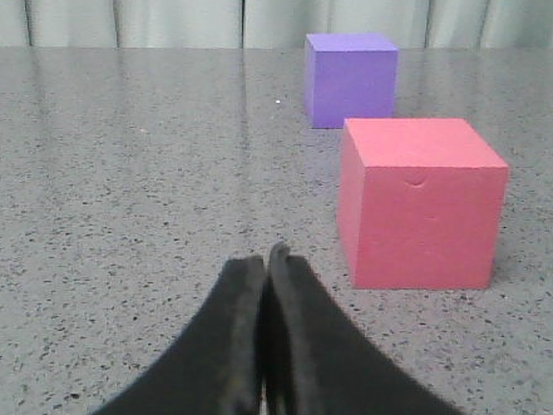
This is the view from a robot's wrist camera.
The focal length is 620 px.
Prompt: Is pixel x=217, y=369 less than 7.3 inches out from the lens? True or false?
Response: True

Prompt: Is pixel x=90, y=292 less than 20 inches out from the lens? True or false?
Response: True

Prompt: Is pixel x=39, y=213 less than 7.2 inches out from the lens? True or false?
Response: False

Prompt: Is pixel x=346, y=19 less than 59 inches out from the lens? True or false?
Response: True

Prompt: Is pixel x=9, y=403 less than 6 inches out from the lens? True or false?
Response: False

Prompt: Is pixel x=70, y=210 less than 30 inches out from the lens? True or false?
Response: True

